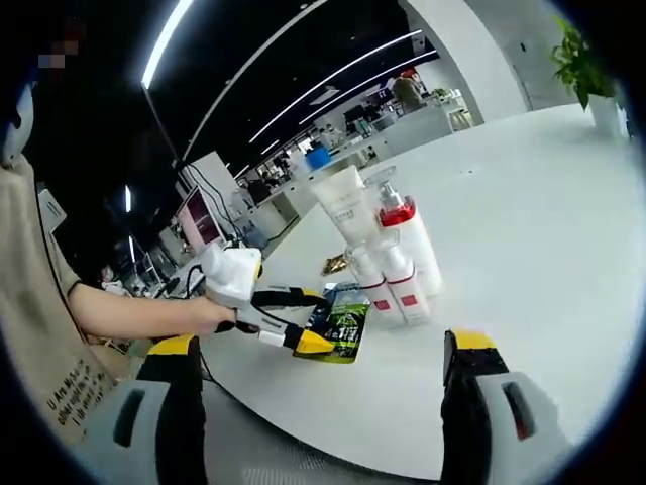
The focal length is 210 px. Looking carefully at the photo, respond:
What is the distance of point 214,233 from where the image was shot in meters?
0.69

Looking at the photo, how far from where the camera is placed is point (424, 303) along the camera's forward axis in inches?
7.99

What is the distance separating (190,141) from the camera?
320.6 cm

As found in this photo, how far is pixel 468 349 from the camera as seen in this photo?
66 mm

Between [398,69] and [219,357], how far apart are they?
6038mm

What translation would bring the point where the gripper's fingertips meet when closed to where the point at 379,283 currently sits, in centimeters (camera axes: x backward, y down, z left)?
(-7.7, -1.3, -4.6)

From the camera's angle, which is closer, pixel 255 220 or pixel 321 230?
pixel 321 230

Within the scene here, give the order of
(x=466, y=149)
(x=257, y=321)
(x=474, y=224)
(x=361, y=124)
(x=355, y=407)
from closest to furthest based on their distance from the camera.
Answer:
(x=355, y=407), (x=257, y=321), (x=474, y=224), (x=466, y=149), (x=361, y=124)

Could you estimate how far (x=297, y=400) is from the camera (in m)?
0.21

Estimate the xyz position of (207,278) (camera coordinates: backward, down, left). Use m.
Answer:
(-0.237, 0.046, 0.143)

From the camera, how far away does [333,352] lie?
258 mm

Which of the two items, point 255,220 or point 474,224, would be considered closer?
point 474,224

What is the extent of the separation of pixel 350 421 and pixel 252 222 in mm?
3813

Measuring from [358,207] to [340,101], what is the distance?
5.72m

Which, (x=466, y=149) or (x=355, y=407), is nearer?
(x=355, y=407)

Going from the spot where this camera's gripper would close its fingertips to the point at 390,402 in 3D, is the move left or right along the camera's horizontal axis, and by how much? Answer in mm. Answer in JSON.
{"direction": "right", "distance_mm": 57}

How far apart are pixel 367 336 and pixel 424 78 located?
18.718ft

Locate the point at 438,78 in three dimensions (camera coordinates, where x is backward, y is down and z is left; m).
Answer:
(-3.285, -3.808, -2.728)

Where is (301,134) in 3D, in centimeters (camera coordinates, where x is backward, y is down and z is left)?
(-503.8, -277.5, 53.1)

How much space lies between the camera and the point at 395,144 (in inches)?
44.00

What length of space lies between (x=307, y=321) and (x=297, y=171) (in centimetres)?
292.9

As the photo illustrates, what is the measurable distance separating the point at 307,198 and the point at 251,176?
2817 millimetres

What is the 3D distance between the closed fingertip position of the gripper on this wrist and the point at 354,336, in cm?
15.5

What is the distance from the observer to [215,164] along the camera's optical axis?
3.83 meters

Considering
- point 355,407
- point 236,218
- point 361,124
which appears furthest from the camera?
point 361,124

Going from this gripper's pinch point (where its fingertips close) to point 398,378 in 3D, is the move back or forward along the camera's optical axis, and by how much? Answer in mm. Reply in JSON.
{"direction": "forward", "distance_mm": 51}

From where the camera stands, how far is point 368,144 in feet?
7.48
